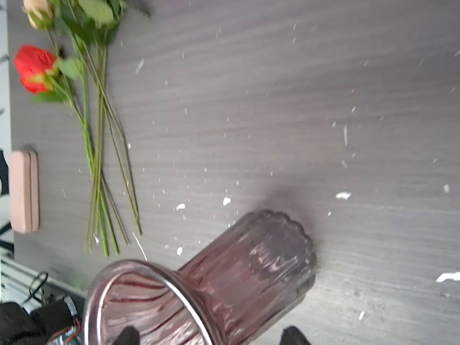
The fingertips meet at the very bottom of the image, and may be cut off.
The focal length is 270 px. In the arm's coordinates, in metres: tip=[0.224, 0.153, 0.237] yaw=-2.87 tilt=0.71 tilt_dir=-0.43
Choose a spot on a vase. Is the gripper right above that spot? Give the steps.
Vase: at (198, 310)
Where the gripper would land: (336, 232)
Offset right in the image ~ -0.026 m
Offset up in the image ~ -0.006 m
Image right, in the arm's axes = (cos(yaw), sin(yaw)) = (cos(-2.87), sin(-2.87)) = (-0.963, -0.268)
Image up, in the arm's axes = (-sin(yaw), cos(yaw)) = (0.268, -0.963)
Move = offset right * image right + offset up * image up = -0.026 * (-0.963, -0.268) + (-0.006) * (0.268, -0.963) = (0.023, 0.013) m
Goal = tip + move = (0.224, 0.153) + (0.023, 0.013) = (0.247, 0.166) m
Distance to move = sqrt(0.023**2 + 0.013**2) = 0.026 m
Lined up (within 0.02 m)? 0.026 >= 0.02, so no
